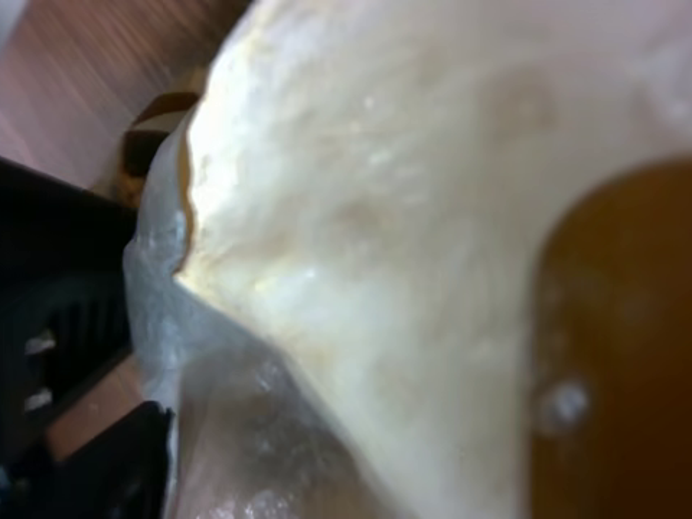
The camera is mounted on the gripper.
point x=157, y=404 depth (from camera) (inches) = 3.5
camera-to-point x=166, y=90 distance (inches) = 6.5
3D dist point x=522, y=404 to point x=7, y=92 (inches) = 12.9
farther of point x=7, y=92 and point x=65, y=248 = point x=7, y=92
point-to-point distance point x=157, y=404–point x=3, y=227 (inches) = 1.9
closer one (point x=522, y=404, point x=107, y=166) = point x=522, y=404
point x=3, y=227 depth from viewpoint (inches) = 3.7
